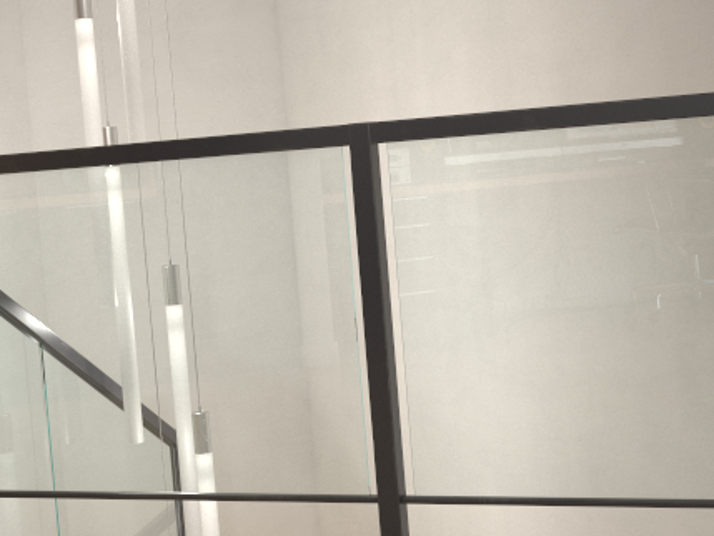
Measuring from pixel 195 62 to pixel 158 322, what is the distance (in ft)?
11.1

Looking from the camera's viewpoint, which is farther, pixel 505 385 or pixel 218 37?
pixel 218 37

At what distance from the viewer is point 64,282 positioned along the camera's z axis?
12.4 feet

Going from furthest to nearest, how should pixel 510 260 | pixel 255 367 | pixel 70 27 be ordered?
pixel 70 27 → pixel 255 367 → pixel 510 260

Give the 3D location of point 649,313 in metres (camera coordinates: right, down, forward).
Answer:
(0.64, 0.10, 3.25)

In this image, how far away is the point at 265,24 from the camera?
702 centimetres

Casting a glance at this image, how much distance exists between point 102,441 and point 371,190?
3.26ft

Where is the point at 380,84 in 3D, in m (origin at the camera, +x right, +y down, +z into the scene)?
(0.10, -0.76, 6.07)

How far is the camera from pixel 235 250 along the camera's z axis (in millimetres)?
3592

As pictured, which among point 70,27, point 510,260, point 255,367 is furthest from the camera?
point 70,27

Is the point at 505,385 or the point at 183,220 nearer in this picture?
the point at 505,385

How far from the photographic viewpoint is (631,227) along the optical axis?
3247 millimetres

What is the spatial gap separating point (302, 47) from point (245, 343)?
3400 millimetres

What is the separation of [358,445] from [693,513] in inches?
54.4

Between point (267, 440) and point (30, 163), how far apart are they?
93 centimetres

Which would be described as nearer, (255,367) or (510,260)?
(510,260)

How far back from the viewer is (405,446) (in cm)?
622

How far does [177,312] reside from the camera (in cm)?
366

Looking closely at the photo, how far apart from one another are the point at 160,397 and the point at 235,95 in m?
3.46

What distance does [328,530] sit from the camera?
712 centimetres

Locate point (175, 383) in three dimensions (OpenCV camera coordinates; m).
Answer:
(-0.45, 0.29, 3.69)

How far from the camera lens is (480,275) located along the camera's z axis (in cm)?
338

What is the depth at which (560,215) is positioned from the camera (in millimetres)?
3299
